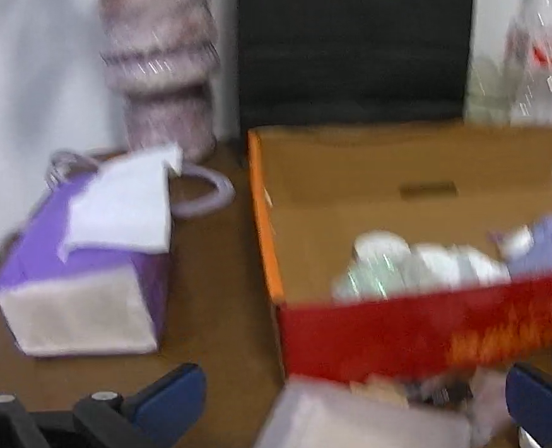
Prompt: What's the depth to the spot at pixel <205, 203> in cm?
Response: 44.0 centimetres

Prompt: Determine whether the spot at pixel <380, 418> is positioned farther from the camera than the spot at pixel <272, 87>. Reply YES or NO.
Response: NO

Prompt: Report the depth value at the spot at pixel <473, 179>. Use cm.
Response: 43.7 centimetres

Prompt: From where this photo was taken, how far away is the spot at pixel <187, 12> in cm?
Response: 45.6 centimetres

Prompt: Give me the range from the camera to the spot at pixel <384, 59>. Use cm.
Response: 47.8 centimetres

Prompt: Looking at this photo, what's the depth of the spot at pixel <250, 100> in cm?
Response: 49.6 centimetres

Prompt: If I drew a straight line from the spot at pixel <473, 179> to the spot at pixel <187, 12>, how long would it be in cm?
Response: 34.2 centimetres

